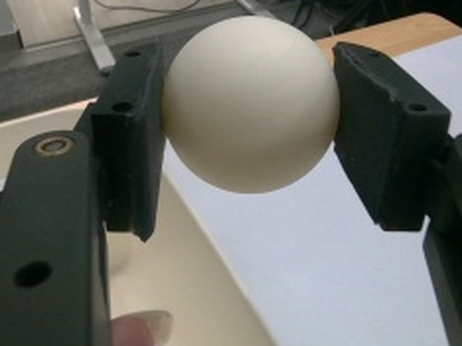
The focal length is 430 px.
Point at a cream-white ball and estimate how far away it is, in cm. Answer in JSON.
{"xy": [251, 103], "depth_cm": 10.0}
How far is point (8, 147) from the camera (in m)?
0.23
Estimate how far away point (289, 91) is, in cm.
10.1
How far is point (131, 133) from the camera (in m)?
0.08
